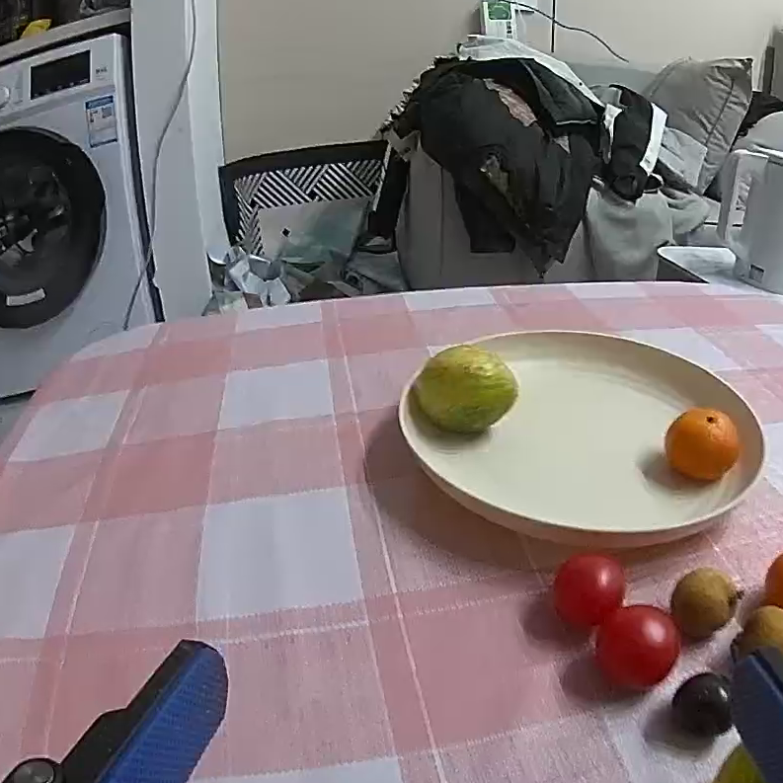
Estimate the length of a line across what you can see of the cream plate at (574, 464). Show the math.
Real span ≈ 23.0 cm
Opposite edges: (399, 423), (764, 453)
Span in the image = √((764 − 399)² + (453 − 423)²) = 366 px
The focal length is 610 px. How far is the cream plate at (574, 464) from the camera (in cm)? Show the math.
Depth = focal length × real span ÷ span in the image = 610 × 23.0 ÷ 366 = 38.3 cm
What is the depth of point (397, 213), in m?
1.758
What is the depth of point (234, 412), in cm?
43.1
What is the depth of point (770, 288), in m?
1.021
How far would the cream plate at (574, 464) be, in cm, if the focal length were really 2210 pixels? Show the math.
Depth = focal length × real span ÷ span in the image = 2210 × 23.0 ÷ 366 = 138.9 cm
